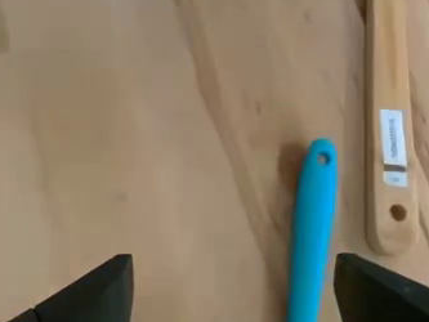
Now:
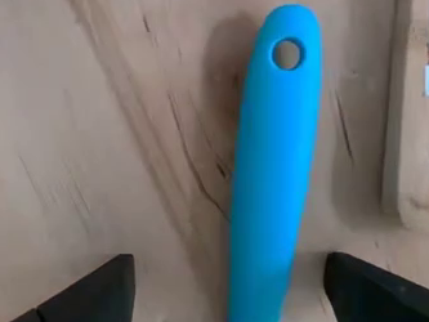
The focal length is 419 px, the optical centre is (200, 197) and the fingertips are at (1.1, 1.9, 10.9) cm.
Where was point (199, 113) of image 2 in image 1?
[275, 185]
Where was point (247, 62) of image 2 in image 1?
[303, 161]
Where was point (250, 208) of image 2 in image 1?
[307, 230]
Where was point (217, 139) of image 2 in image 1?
[283, 198]
